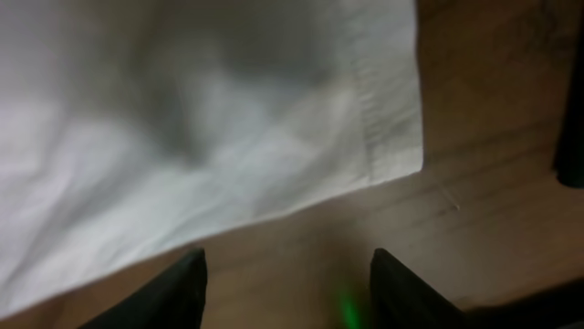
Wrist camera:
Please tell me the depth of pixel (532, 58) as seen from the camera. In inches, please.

4.0 inches

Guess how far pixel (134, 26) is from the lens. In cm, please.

8.4 centimeters

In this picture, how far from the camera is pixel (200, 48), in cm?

8.9 centimeters

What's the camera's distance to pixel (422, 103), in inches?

4.3 inches

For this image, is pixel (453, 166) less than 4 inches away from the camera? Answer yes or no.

no

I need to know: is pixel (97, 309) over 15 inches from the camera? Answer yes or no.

no

